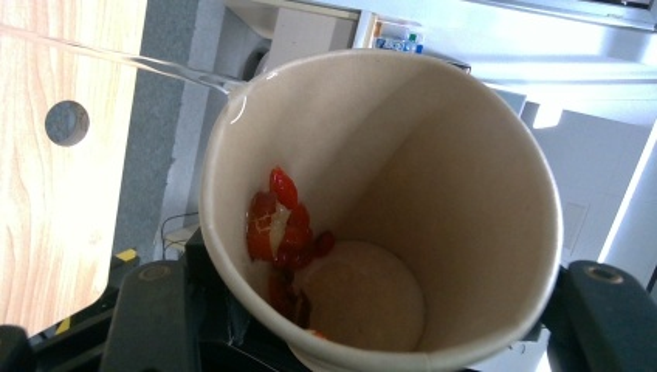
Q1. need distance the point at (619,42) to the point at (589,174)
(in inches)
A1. ~53.0 inches

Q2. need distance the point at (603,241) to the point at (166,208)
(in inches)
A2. ~110.0 inches

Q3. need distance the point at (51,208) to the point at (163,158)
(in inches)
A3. ~46.3 inches

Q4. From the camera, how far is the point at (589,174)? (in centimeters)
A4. It's 223.6 centimeters away.

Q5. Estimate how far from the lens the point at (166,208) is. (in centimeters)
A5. Its depth is about 157.3 centimeters.

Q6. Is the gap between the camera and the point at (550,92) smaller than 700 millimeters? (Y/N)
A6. N

